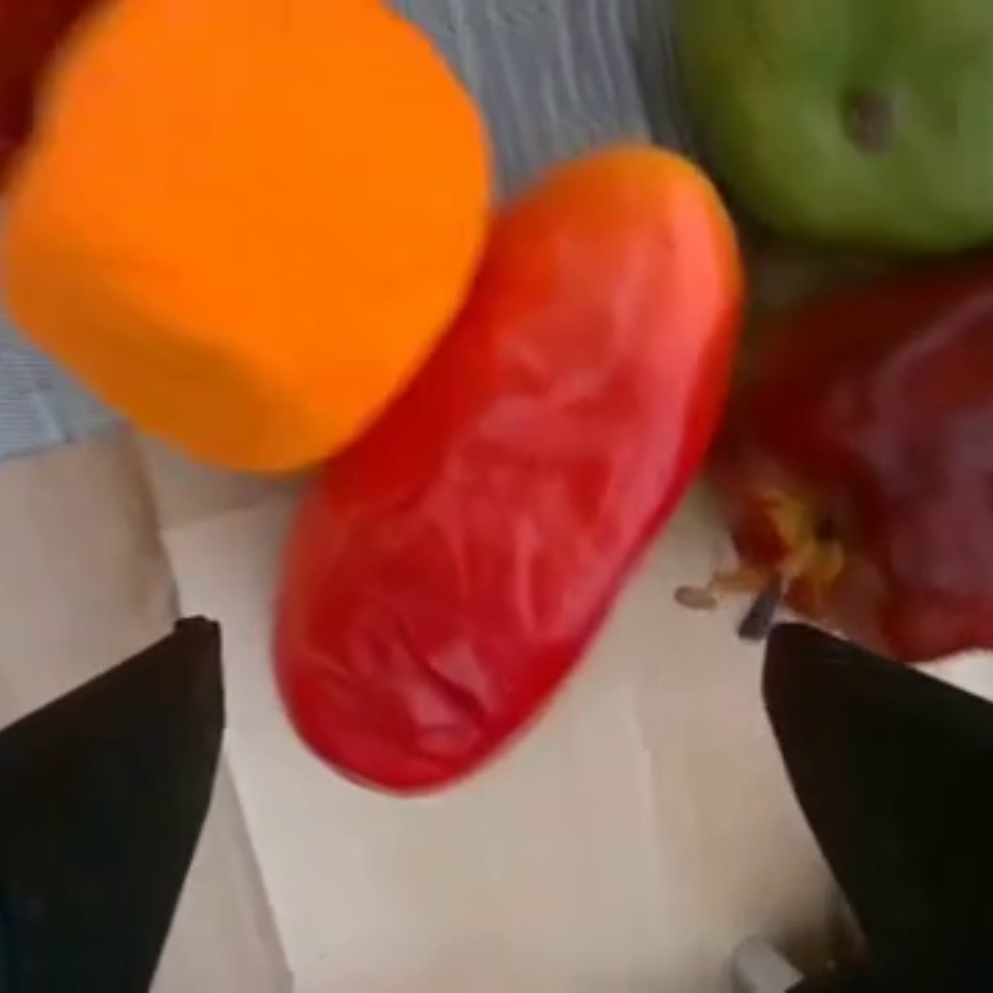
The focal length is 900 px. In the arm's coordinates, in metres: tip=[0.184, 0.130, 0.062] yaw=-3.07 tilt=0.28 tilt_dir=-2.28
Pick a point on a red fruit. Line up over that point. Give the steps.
Red fruit: at (481, 519)
Spot straight below the gripper: (459, 594)
Error right in the image ≈ 0.003 m
Error up in the image ≈ 0.011 m
Image right, in the arm's axes = (cos(yaw), sin(yaw)) = (cos(-3.07), sin(-3.07)) = (-0.997, -0.072)
Image up, in the arm's axes = (-sin(yaw), cos(yaw)) = (0.072, -0.997)
Move = error right × image right + error up × image up = 0.003 × (-0.997, -0.072) + 0.011 × (0.072, -0.997) = (-0.002, -0.011) m
Goal = tip + move = (0.184, 0.130) + (-0.002, -0.011) = (0.182, 0.119) m
Length of the move = √((-0.002)² + (-0.011)²) = 0.011 m
Already lined up (within 0.02 m)? 0.011 < 0.02, so yes
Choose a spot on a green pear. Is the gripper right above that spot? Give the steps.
Green pear: at (911, 122)
Spot straight below the gripper: (459, 594)
Error right in the image ≈ 0.072 m
Error up in the image ≈ 0.071 m
Image right, in the arm's axes = (cos(yaw), sin(yaw)) = (cos(-3.07), sin(-3.07)) = (-0.997, -0.072)
Image up, in the arm's axes = (-sin(yaw), cos(yaw)) = (0.072, -0.997)
Move = error right × image right + error up × image up = 0.072 × (-0.997, -0.072) + 0.071 × (0.072, -0.997) = (-0.067, -0.076) m
Goal = tip + move = (0.184, 0.130) + (-0.067, -0.076) = (0.117, 0.054) m
Length of the move = √((-0.067)² + (-0.076)²) = 0.101 m
Lined up (within 0.02 m)? 0.101 ≥ 0.02, so no
